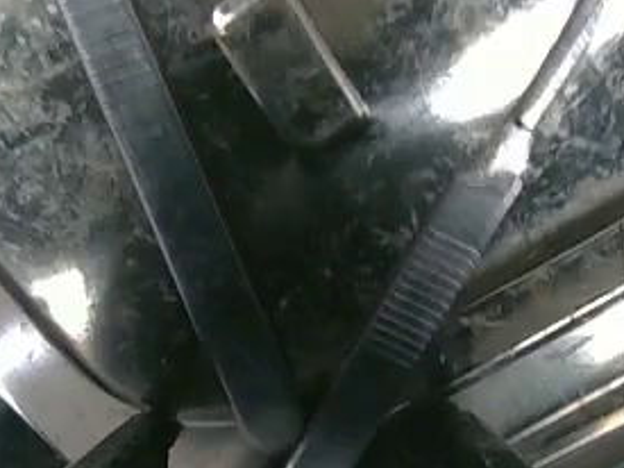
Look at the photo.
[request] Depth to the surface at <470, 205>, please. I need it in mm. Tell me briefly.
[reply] Depth: 138 mm.
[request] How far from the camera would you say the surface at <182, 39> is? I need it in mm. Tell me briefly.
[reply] Around 134 mm.
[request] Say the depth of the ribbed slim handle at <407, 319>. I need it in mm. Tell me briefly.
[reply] Estimated at 142 mm.
